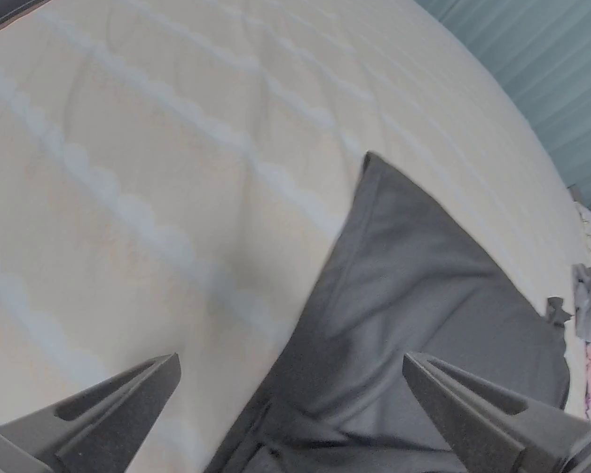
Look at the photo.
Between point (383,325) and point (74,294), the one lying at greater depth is point (383,325).
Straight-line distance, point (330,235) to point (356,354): 78 millimeters.
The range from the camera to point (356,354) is 136 millimeters.
